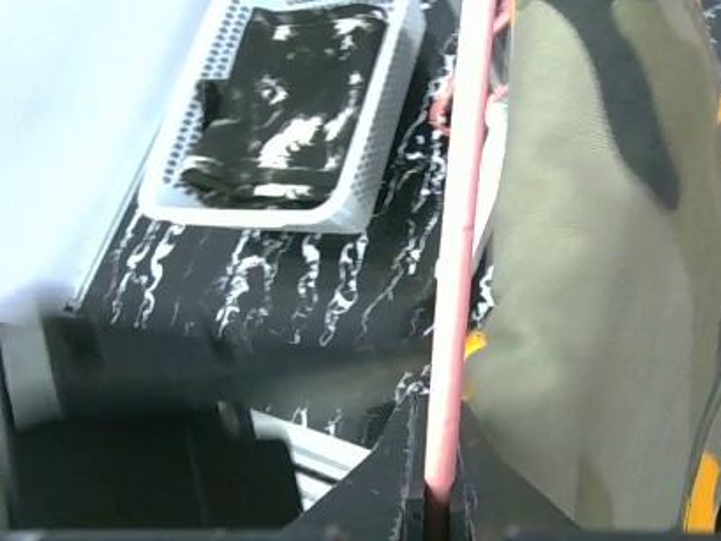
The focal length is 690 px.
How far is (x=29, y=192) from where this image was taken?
0.94 metres

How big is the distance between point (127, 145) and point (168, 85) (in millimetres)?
113

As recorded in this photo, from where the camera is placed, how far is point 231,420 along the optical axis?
20.0 centimetres

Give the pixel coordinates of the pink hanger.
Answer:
(464,203)

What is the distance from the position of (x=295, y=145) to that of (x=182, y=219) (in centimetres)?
13.5

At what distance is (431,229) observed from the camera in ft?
2.28

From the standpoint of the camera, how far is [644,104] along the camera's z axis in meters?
0.19

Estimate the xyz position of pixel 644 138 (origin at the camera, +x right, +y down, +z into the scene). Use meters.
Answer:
(0.081, -0.038, 0.191)

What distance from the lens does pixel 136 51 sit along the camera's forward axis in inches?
40.35

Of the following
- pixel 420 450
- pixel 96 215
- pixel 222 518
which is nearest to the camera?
pixel 420 450

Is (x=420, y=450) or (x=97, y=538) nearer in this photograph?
(x=97, y=538)

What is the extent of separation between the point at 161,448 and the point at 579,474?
0.335 feet

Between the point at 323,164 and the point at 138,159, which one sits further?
the point at 138,159

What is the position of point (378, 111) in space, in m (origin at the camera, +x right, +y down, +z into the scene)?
(0.018, -0.148, 0.660)

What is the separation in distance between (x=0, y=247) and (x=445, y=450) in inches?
37.14

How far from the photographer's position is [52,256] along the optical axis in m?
0.98

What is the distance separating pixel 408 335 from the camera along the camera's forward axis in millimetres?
657

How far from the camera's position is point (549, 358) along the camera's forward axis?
0.526ft
